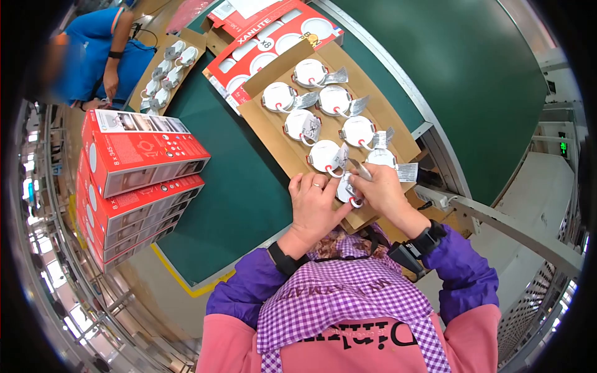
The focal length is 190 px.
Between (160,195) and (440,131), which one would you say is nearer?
(160,195)

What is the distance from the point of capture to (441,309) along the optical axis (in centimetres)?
19.9

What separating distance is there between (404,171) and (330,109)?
0.623 ft

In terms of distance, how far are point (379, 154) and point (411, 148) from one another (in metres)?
0.080

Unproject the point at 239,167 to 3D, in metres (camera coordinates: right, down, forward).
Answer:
(-0.166, -0.042, 0.478)

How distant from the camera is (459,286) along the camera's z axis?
19.1cm

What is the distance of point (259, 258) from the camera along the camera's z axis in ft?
1.039

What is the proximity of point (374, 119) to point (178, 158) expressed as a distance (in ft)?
1.371

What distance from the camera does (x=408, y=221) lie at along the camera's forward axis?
0.255 m

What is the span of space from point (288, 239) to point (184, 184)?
295mm

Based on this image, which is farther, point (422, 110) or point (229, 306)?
point (422, 110)

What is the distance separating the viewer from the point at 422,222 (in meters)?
0.247

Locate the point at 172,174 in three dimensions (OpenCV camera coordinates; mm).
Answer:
(-286, -21, 348)

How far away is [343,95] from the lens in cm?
33.4

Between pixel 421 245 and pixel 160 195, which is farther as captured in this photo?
pixel 160 195

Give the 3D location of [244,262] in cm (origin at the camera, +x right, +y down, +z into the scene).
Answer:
(-10.9, 14.7, 32.2)

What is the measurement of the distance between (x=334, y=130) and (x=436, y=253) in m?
0.292

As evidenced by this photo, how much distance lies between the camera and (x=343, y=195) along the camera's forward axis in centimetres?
37.0

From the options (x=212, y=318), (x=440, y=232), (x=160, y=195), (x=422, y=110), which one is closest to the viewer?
(x=212, y=318)

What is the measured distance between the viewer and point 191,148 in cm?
41.6

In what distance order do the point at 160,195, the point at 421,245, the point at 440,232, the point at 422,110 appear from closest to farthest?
the point at 440,232, the point at 421,245, the point at 160,195, the point at 422,110

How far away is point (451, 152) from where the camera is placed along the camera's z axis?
42.2cm

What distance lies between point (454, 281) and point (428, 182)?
0.602 m
